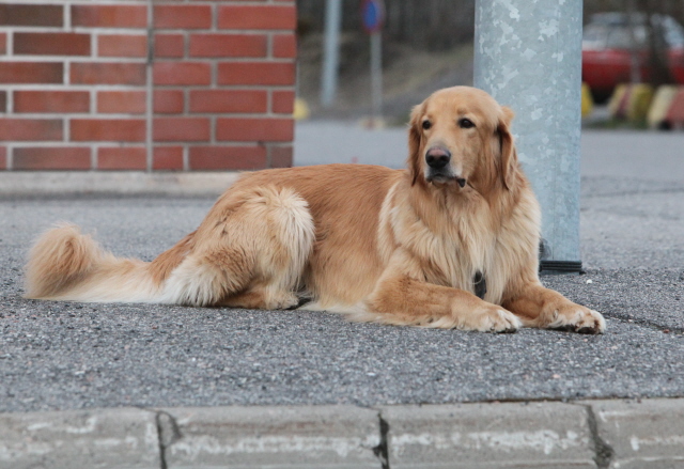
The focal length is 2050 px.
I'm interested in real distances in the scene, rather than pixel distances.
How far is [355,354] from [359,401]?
45.0 inches

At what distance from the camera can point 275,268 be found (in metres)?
9.99

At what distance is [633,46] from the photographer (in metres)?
48.2

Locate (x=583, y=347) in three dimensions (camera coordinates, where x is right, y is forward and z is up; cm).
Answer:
(95, 809, -45)

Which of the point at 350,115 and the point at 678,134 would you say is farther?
the point at 350,115

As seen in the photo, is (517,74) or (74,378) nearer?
(74,378)

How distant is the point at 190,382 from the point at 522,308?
264 cm

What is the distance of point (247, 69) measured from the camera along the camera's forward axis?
18.3 m

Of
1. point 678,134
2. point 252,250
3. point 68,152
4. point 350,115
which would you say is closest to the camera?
point 252,250

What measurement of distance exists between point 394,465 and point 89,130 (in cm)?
1212

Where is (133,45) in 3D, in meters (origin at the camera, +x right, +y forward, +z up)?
(-1.83, 17.98, 1.66)

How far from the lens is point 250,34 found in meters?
18.2

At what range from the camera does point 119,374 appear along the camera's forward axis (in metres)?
7.16

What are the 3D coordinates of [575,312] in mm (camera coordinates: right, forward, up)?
(980, 8617, -327)

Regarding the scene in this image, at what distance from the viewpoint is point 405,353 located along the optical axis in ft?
25.8

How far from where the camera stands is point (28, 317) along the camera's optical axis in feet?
29.2

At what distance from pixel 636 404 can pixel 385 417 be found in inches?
33.7

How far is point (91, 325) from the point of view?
340 inches

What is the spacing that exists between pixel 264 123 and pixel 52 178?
1.96m

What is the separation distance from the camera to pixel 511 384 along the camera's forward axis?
7.01 m

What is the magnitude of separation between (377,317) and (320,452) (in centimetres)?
291

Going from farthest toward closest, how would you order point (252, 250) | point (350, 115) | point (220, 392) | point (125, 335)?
point (350, 115) > point (252, 250) > point (125, 335) > point (220, 392)

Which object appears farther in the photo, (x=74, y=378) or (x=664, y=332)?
(x=664, y=332)
